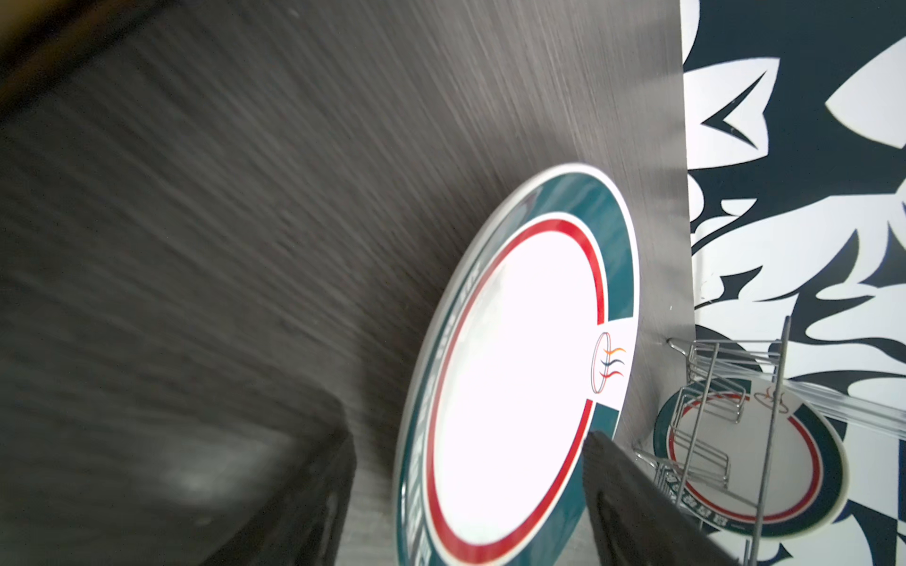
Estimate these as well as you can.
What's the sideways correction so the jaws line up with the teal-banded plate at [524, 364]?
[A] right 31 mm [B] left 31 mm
[A] right 31 mm
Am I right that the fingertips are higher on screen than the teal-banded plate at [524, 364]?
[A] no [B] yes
[A] no
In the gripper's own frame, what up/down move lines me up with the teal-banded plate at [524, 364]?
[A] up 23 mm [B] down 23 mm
[B] down 23 mm
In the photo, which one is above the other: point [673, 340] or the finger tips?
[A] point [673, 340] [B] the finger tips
[A] point [673, 340]
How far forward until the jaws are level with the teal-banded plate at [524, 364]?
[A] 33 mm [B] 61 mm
[B] 61 mm
